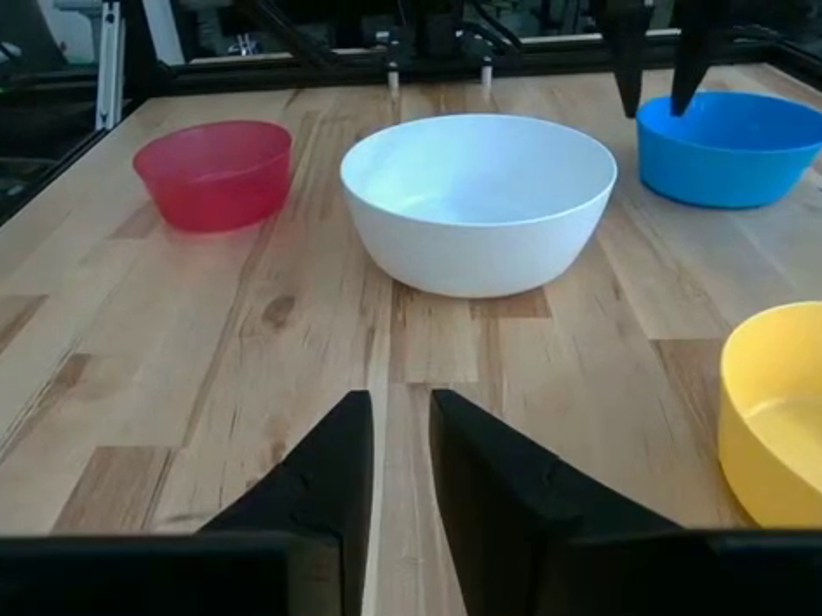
In this wrist photo, which way must the yellow bowl at column 808, row 418 be shifted sideways to sit at the horizontal centre?
Answer:
Left
left or right: which way must the blue bowl at column 723, row 155 shift to be centred horizontally in the frame?
Answer:
Left
Tell me whether the white bowl at column 476, row 188 is left or right of the yellow bowl at column 808, row 418 in the image.
Answer:
Left
